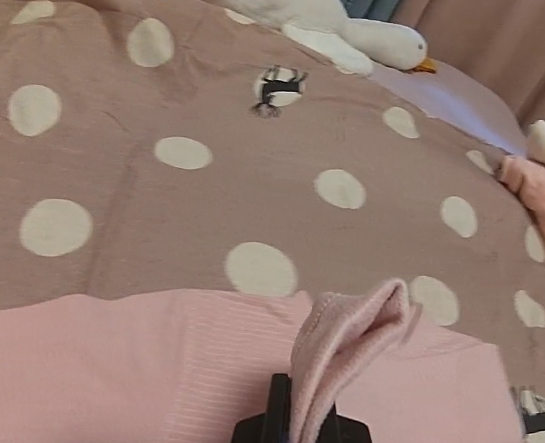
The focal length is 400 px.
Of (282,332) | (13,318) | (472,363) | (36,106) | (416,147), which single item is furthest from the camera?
(416,147)

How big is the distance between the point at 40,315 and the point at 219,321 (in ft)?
0.456

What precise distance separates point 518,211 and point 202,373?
23.49 inches

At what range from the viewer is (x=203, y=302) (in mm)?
301

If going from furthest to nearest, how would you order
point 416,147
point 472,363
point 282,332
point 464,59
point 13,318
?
point 464,59, point 416,147, point 472,363, point 282,332, point 13,318

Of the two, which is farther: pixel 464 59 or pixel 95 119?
pixel 464 59

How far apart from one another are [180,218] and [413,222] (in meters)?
0.308

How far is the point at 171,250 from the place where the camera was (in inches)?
13.34

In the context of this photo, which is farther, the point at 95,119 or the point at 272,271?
the point at 95,119

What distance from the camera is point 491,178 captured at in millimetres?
619

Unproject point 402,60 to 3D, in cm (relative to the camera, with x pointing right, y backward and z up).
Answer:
(32.4, -93.3, 43.4)

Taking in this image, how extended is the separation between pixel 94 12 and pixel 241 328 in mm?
466

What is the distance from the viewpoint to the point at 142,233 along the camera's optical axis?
34.2 centimetres

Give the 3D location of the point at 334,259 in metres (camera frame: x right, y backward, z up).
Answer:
(0.064, -0.404, -0.039)

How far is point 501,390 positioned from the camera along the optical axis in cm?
31.5

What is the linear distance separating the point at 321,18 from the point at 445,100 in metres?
0.400

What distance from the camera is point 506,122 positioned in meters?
1.035

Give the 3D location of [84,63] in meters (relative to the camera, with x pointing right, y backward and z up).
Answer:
(-0.244, -0.442, 0.212)

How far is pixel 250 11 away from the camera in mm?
611

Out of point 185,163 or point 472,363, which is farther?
point 185,163

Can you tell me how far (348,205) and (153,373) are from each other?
0.322 metres

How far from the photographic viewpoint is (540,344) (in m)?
0.415

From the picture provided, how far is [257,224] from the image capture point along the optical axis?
40.6 cm
